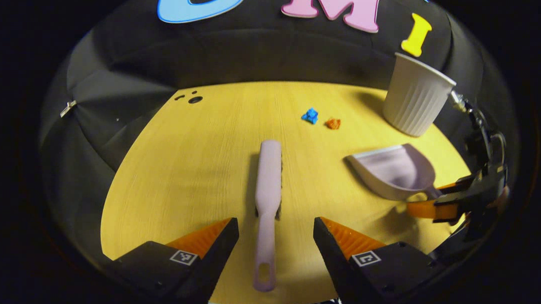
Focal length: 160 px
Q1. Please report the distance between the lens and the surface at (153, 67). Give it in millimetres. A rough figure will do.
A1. 439 mm

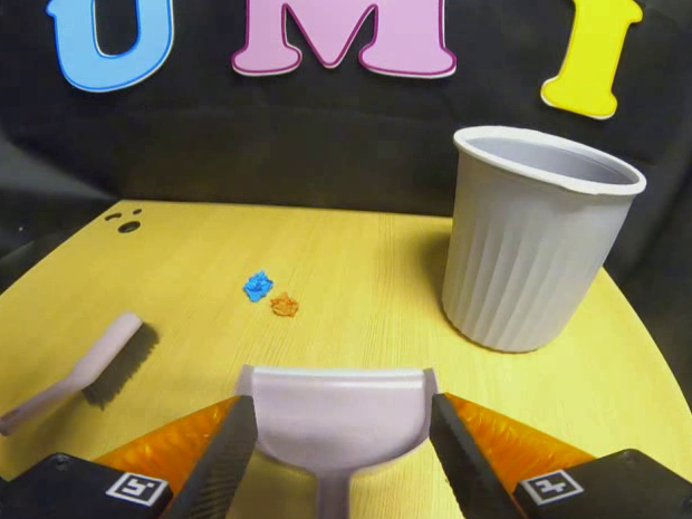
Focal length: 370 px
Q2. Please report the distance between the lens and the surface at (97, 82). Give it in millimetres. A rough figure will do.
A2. 458 mm

